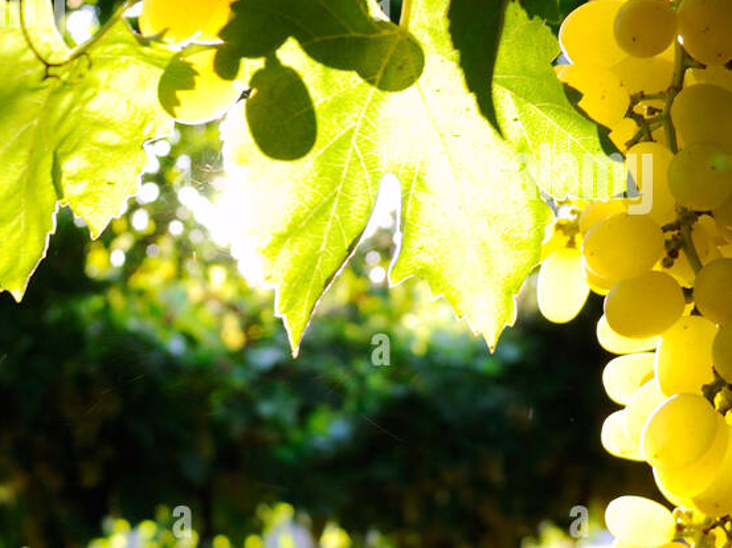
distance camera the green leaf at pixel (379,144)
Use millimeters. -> 428 millimeters
